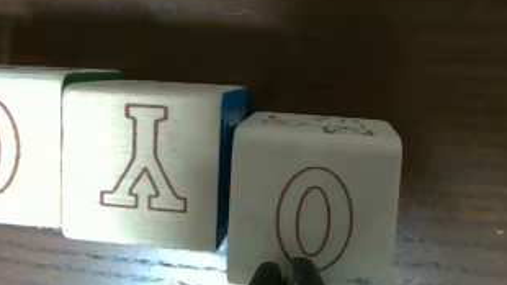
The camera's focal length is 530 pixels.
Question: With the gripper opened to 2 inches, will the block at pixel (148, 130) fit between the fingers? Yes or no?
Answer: yes

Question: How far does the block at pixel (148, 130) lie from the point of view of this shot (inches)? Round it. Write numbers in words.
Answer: four inches

